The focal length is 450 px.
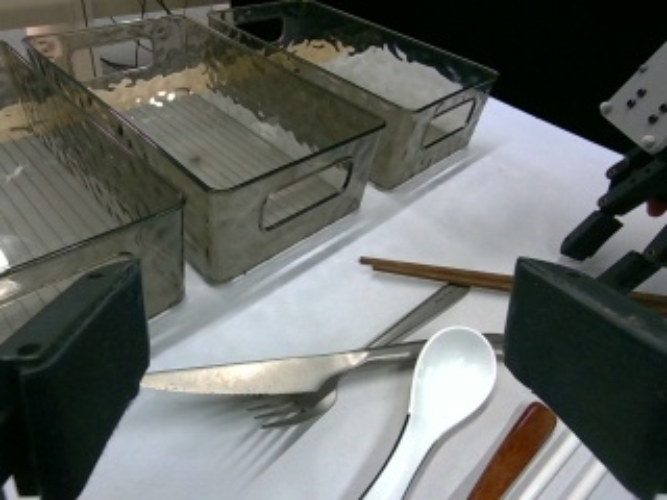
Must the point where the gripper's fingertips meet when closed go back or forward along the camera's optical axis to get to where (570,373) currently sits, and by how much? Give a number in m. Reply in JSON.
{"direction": "back", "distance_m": 0.031}

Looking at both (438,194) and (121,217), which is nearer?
(121,217)

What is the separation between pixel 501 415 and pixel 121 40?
430 millimetres

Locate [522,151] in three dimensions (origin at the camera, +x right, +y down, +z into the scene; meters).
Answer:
(0.200, -0.106, 0.502)

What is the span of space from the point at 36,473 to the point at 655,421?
0.088 metres

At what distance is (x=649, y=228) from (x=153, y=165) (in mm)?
425

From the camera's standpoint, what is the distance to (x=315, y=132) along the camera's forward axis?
38.0 centimetres

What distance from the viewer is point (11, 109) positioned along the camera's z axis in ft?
1.176

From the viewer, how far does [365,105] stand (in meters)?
0.368

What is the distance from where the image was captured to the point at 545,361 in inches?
3.48

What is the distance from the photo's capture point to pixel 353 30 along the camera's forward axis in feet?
1.708

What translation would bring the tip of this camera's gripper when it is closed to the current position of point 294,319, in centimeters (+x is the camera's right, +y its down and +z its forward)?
(-2.3, 3.6, 16.6)

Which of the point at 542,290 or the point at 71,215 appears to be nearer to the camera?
the point at 542,290

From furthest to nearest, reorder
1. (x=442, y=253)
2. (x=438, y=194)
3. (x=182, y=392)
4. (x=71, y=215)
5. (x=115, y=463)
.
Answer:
(x=438, y=194), (x=442, y=253), (x=71, y=215), (x=182, y=392), (x=115, y=463)

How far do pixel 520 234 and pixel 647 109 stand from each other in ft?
0.439

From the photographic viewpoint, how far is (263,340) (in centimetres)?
26.4

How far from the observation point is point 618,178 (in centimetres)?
34.5

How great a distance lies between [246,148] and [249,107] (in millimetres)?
51

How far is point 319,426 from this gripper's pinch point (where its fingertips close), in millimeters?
146

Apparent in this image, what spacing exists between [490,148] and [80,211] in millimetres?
400

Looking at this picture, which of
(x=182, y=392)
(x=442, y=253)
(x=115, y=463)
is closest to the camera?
(x=115, y=463)

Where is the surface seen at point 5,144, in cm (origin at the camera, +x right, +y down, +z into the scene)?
(-27.3, -8.8, 35.0)

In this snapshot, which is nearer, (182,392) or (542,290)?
(542,290)

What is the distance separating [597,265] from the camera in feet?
1.239

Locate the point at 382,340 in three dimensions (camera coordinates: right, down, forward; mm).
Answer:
(29, 55, 279)

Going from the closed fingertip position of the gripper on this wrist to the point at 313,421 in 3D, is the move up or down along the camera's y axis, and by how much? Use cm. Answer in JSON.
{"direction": "down", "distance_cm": 8.1}

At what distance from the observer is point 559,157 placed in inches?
19.93
